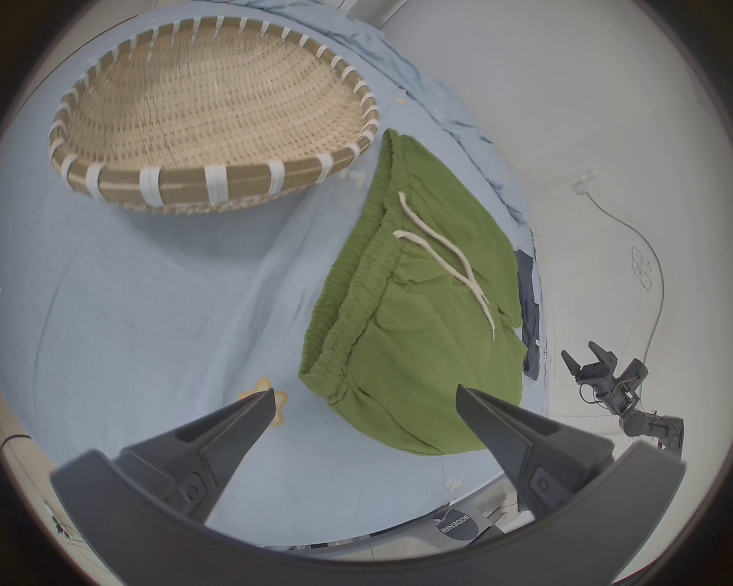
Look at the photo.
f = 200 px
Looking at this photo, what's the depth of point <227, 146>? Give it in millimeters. Point <227, 146> sits about 132 mm away.
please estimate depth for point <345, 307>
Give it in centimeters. Maybe 13.9 cm.
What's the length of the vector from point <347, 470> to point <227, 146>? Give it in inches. My estimate is 12.3 in.
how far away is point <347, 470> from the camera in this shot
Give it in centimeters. Approximately 13.8 cm.
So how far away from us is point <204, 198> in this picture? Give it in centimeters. About 6.4 cm from the camera.
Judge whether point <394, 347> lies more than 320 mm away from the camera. Nope.
